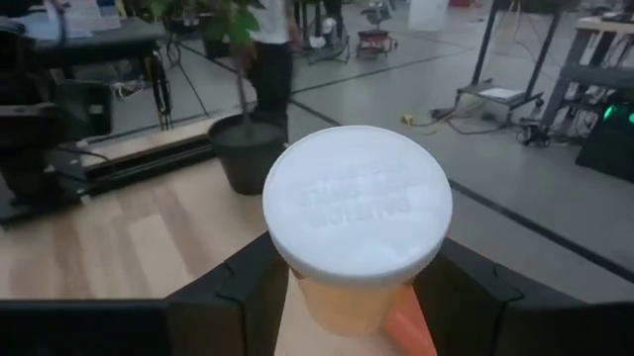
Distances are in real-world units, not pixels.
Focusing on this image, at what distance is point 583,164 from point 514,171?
20.36 inches

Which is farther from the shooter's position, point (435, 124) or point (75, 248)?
point (435, 124)

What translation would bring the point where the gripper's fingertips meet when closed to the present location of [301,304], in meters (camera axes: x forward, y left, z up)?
(0.238, 0.028, -0.116)

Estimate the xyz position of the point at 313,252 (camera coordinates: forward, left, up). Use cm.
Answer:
(6.8, 0.1, -1.5)

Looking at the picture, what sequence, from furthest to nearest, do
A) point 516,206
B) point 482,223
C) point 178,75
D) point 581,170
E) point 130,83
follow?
point 178,75, point 130,83, point 581,170, point 516,206, point 482,223

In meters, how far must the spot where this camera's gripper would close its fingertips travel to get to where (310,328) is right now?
0.25

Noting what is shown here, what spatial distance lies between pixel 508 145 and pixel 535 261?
3.925 ft

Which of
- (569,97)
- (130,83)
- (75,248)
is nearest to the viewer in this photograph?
(75,248)

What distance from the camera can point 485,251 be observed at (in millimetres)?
1530

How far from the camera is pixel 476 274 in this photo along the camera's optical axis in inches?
2.68

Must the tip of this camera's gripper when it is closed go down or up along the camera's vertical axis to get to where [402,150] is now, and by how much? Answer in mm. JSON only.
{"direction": "up", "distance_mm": 26}

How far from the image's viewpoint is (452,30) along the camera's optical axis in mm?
5261

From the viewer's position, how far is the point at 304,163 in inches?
3.19

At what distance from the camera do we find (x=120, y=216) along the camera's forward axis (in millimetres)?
470

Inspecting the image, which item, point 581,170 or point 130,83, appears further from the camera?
point 130,83

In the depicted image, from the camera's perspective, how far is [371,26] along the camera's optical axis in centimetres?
463.2

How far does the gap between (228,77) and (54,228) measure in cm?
351.0

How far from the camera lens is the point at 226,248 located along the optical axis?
0.42m

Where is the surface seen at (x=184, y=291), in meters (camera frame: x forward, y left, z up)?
(0.062, 0.026, -0.021)

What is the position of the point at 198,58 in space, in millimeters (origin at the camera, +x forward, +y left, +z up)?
(4345, 1616, 1647)

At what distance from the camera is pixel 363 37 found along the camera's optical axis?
13.957 ft

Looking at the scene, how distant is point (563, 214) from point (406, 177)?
7.047 feet

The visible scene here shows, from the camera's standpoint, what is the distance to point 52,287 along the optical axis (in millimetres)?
367

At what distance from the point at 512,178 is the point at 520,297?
232.2cm

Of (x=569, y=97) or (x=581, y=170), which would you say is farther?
(x=569, y=97)

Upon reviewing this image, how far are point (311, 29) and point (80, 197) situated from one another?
4.31m

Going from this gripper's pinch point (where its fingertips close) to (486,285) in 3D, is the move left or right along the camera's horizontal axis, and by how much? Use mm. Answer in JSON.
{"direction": "right", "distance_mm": 23}
